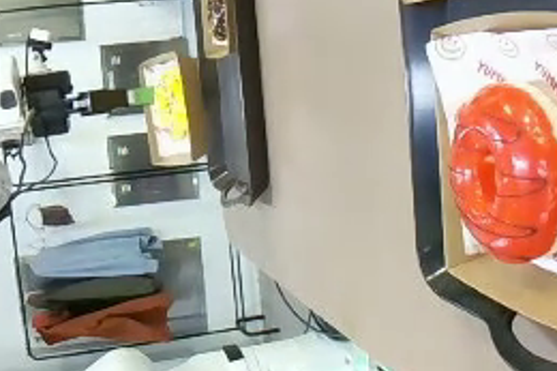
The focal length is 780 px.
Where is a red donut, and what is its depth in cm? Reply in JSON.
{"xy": [515, 151], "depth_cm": 34.9}
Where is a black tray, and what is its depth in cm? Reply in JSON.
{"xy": [230, 80], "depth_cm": 100.4}
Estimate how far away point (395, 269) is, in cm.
61.4
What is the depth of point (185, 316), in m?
4.418
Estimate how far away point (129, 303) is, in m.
4.372
